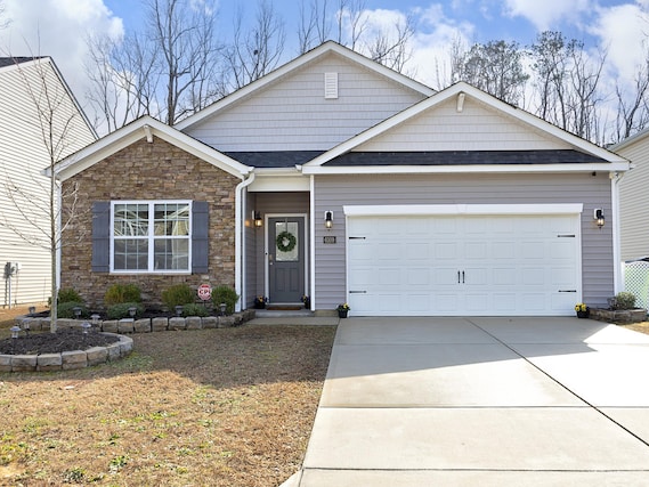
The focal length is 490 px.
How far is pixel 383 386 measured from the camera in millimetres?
5037

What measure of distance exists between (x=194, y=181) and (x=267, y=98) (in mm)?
3389

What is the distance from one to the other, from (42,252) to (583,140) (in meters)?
15.8

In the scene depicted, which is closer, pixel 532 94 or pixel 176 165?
pixel 176 165

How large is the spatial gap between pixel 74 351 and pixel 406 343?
447 centimetres

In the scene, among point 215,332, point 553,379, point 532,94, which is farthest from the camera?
point 532,94

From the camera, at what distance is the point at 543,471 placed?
310 cm

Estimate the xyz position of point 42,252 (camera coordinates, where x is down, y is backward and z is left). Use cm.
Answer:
(30, -1583, 920)

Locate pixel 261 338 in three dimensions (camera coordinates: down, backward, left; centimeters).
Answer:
(152, -787, 101)

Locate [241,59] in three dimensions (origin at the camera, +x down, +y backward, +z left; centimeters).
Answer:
(-878, -2336, 398)

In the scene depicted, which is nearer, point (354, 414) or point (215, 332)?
point (354, 414)

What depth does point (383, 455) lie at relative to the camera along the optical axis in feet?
11.0

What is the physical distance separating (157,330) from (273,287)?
11.8ft

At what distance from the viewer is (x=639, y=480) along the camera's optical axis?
2.97 meters

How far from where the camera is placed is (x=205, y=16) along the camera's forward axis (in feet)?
76.7

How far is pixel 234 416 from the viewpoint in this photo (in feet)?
13.5

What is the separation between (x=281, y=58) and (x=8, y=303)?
51.5ft

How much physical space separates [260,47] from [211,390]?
2154 centimetres

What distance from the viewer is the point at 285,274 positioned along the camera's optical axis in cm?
1194

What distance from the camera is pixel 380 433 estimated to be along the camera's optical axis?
3.74 m

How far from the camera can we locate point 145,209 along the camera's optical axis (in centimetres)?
1018

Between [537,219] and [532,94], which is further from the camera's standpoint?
[532,94]

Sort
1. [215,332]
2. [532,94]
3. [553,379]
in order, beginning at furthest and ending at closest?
1. [532,94]
2. [215,332]
3. [553,379]
